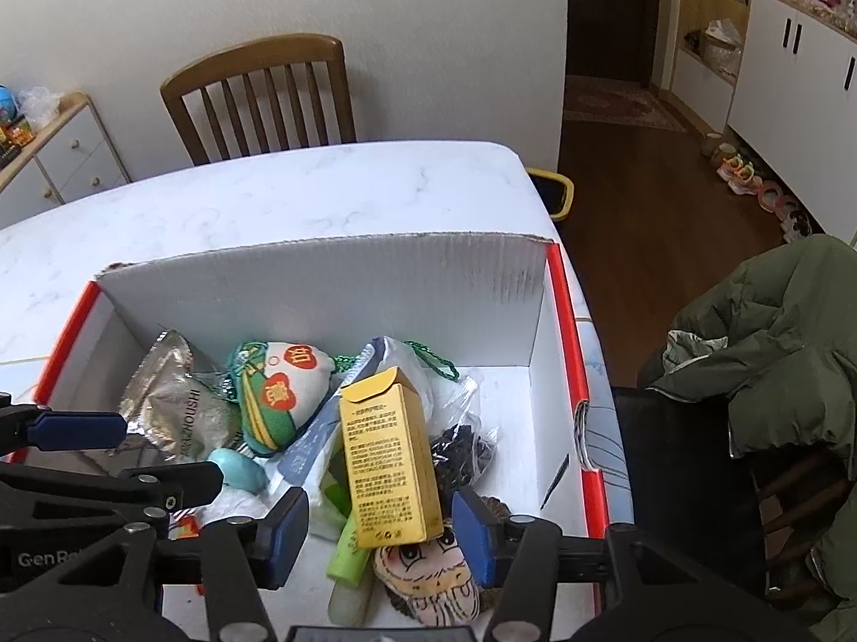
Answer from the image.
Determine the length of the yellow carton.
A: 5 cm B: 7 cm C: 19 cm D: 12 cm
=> B
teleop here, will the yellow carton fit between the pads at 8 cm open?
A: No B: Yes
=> B
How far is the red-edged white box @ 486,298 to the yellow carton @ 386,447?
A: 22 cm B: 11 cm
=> B
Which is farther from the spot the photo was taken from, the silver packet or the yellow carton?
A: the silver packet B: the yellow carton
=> A
